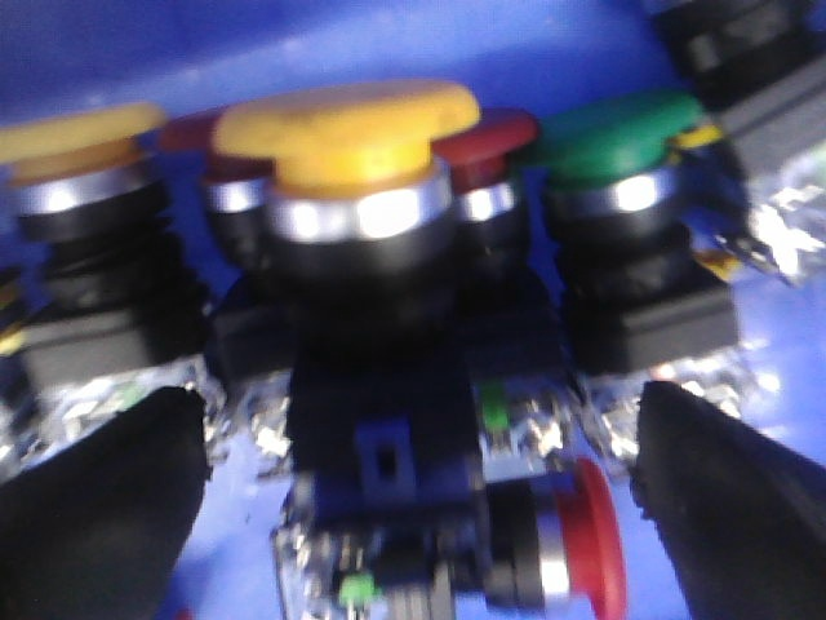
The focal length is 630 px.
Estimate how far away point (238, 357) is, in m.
0.130
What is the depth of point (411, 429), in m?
0.094
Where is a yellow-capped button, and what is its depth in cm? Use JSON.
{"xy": [354, 138], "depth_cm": 8.0}
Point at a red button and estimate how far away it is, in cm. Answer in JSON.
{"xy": [187, 132], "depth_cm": 11.8}
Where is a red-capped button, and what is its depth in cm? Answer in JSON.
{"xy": [586, 509], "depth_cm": 14.5}
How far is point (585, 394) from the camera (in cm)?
13.7
